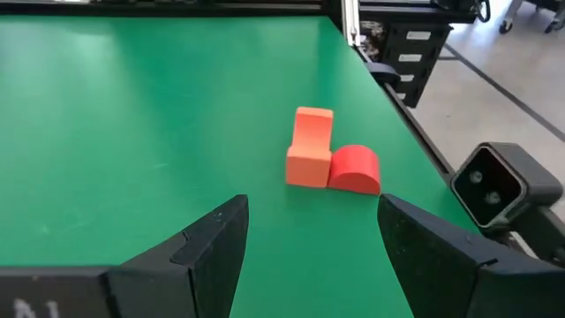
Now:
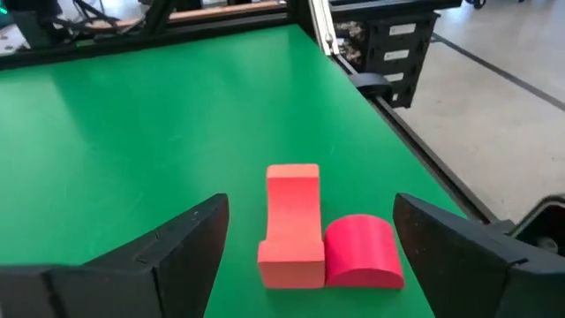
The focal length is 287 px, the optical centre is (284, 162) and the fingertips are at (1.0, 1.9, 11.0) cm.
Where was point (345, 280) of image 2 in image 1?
[341, 183]
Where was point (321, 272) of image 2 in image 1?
[326, 174]
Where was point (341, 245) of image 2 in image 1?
[341, 161]
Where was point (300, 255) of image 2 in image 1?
[314, 156]
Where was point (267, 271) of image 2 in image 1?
[290, 166]
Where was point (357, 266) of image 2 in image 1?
[351, 171]
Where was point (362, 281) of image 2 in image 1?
[352, 185]
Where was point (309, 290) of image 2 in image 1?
[316, 189]
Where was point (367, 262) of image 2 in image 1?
[358, 169]
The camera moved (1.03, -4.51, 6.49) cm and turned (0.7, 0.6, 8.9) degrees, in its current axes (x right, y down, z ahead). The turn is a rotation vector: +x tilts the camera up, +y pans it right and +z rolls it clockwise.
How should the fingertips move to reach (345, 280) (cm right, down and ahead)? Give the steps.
Same point in image 1: (341, 183)
Lens distortion: small
With the camera's turn undone = (341, 183) rotated by (-0.7, -0.6, -8.9) degrees = (341, 178)
Parallax in y = 178 − 280 = -102 px
Pixels from centre = 178 − 162 = 16 px
Depth = (focal length × move down − pixels from centre × move ahead) ÷ parallax = (287 × (-4.51) − 16 × 6.49) ÷ (-102) = (-1294.37 − 103.84) ÷ (-102) = -1398.21 ÷ (-102) = 13.7 cm
Right of the camera = (x − centre x) × depth ÷ focal length = (345 − 284) × 13.7 ÷ 287 = 2.9 cm
Down from the camera = (y − centre y) × depth ÷ focal length = (280 − 162) × 13.7 ÷ 287 = 5.6 cm
From the fingertips = (right, down, depth) − fingertips = (2.9, 5.6, 13.7) − (1.0, 1.9, 11.0) = (1.9, 3.7, 2.7) cm
Between the fingers? no
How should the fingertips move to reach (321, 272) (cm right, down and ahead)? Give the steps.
Same point in image 1: (326, 174)
Lens distortion: small
With the camera's turn undone = (326, 174) rotated by (-0.7, -0.6, -8.9) degrees = (325, 171)
Parallax in y = 171 − 272 = -101 px
Pixels from centre = 171 − 162 = 9 px
Depth = (focal length × move down − pixels from centre × move ahead) ÷ parallax = (287 × (-4.51) − 9 × 6.49) ÷ (-101) = (-1294.37 − 58.41) ÷ (-101) = -1352.78 ÷ (-101) = 13.4 cm
Right of the camera = (x − centre x) × depth ÷ focal length = (321 − 284) × 13.4 ÷ 287 = 1.7 cm
Down from the camera = (y − centre y) × depth ÷ focal length = (272 − 162) × 13.4 ÷ 287 = 5.1 cm
From the fingertips = (right, down, depth) − fingertips = (1.7, 5.1, 13.4) − (1.0, 1.9, 11.0) = (0.7, 3.2, 2.4) cm
Between the fingers? no
